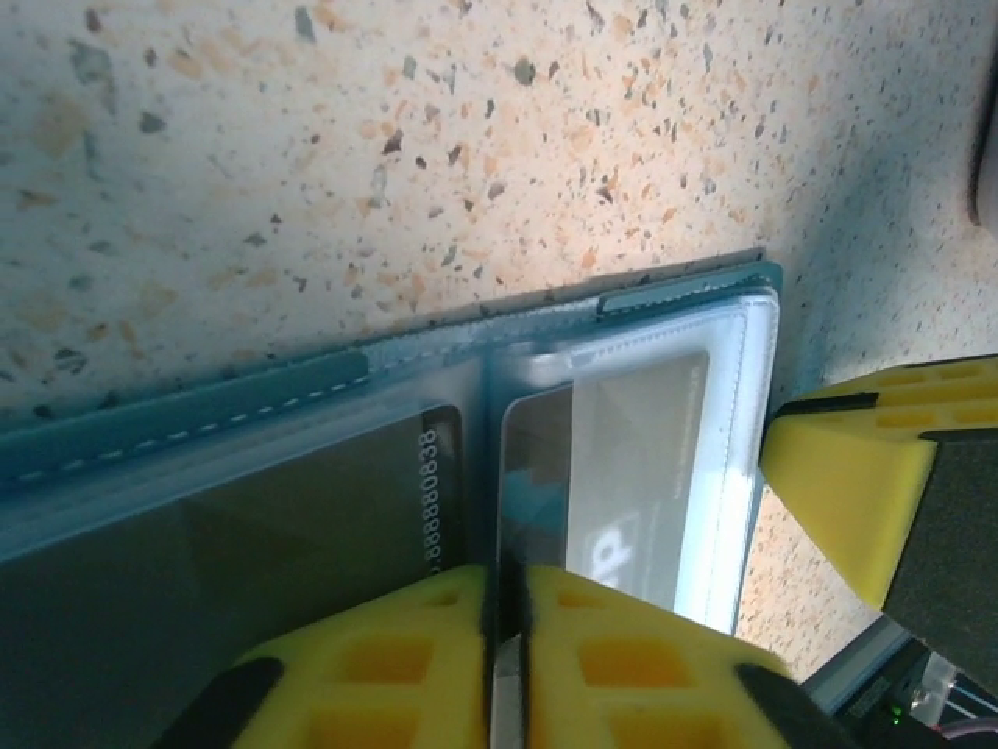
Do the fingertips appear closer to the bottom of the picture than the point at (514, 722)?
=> no
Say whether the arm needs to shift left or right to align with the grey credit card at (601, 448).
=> right
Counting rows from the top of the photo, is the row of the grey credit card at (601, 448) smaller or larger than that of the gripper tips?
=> smaller
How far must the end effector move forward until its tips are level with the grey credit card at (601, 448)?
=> about 0.020 meters
